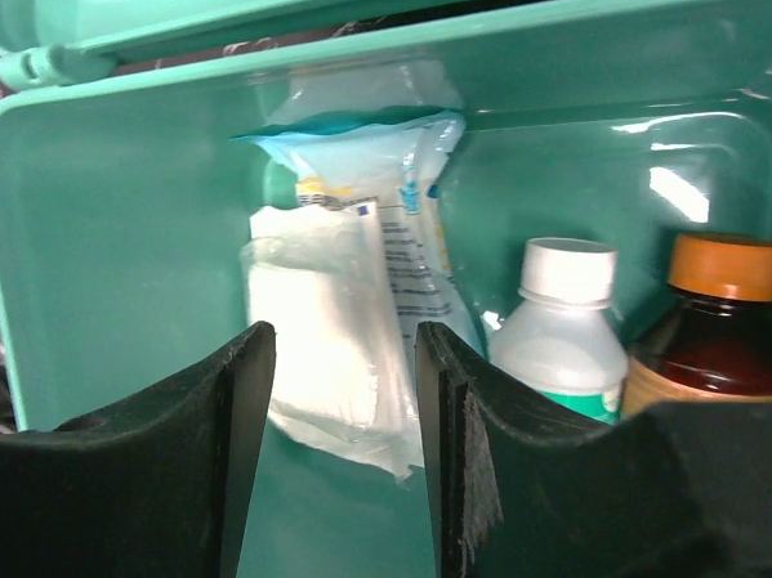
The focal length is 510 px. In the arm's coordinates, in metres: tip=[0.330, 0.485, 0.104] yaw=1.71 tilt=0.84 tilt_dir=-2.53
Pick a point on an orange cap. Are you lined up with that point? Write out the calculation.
Orange cap: pixel (728, 268)
Where the gripper would land if lowered straight down: (407, 298)
Gap right in the picture ≈ 0.101 m
Gap up in the picture ≈ 0.020 m
Picture right, in the arm's axes = (cos(yaw), sin(yaw)) = (cos(1.71), sin(1.71)) = (-0.139, 0.990)
Picture up, in the arm's axes = (-sin(yaw), cos(yaw)) = (-0.990, -0.139)
Move = gap right × picture right + gap up × picture up = 0.101 × (-0.139, 0.990) + 0.020 × (-0.990, -0.139) = (-0.034, 0.097) m
New position = tip + move = (0.330, 0.485) + (-0.034, 0.097) = (0.296, 0.582) m
Length of the move = √((-0.034)² + 0.097²) = 0.103 m
Lined up (within 0.02 m)? 0.103 ≥ 0.02, so no
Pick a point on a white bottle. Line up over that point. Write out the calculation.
White bottle: pixel (558, 319)
Where the gripper would land if lowered straight down: (407, 298)
Gap right in the picture ≈ 0.056 m
Gap up in the picture ≈ 0.000 m
Picture right, in the arm's axes = (cos(yaw), sin(yaw)) = (cos(1.71), sin(1.71)) = (-0.139, 0.990)
Picture up, in the arm's axes = (-sin(yaw), cos(yaw)) = (-0.990, -0.139)
Move = gap right × picture right + gap up × picture up = 0.056 × (-0.139, 0.990) + 0.000 × (-0.990, -0.139) = (-0.008, 0.055) m
New position = tip + move = (0.330, 0.485) + (-0.008, 0.055) = (0.322, 0.540) m
Length of the move = √((-0.008)² + 0.055²) = 0.056 m
Lined up to begin with (within 0.02 m)? 0.056 ≥ 0.02, so no
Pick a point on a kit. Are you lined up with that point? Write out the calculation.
Kit: pixel (114, 218)
Where the gripper would land if lowered straight down: (407, 298)
Gap right in the picture ≈ -0.081 m
Gap up in the picture ≈ 0.032 m
Picture right, in the arm's axes = (cos(yaw), sin(yaw)) = (cos(1.71), sin(1.71)) = (-0.139, 0.990)
Picture up, in the arm's axes = (-sin(yaw), cos(yaw)) = (-0.990, -0.139)
Move = gap right × picture right + gap up × picture up = -0.081 × (-0.139, 0.990) + 0.032 × (-0.990, -0.139) = (-0.020, -0.085) m
New position = tip + move = (0.330, 0.485) + (-0.020, -0.085) = (0.310, 0.400) m
Length of the move = √((-0.020)² + (-0.085)²) = 0.087 m
Lined up (within 0.02 m)? 0.087 ≥ 0.02, so no
